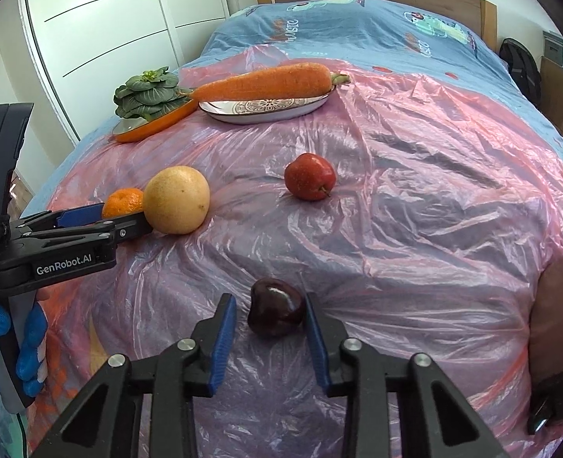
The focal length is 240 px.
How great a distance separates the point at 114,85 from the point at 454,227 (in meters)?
1.183

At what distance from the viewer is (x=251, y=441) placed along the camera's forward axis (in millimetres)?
78

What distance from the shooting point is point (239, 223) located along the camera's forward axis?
0.158m

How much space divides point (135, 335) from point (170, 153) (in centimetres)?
19.0

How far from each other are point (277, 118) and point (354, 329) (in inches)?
8.93

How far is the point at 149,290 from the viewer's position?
13.3 cm

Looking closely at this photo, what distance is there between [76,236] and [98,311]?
6.0 cm

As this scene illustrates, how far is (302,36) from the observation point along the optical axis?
2.316ft

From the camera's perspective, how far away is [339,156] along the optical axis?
0.596 ft

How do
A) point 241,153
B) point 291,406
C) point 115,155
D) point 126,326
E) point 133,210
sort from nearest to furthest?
point 291,406
point 126,326
point 133,210
point 241,153
point 115,155

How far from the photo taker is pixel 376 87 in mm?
284

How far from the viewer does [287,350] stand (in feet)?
0.348

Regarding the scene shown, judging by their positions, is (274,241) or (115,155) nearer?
(274,241)

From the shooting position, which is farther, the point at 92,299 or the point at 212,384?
the point at 92,299

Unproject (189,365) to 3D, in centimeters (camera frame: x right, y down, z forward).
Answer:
(-3.1, 4.6, 6.7)

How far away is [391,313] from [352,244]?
45 mm

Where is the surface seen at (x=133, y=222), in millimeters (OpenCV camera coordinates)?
(-108, -6, 151)

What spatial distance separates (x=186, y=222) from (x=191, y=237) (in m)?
0.011

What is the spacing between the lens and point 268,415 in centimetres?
8.7

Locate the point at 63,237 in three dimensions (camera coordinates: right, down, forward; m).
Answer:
(-0.124, 0.004, 0.093)

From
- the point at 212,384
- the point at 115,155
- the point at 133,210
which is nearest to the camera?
the point at 212,384

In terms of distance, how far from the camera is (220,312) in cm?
9.8

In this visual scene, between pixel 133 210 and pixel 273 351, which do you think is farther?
pixel 133 210
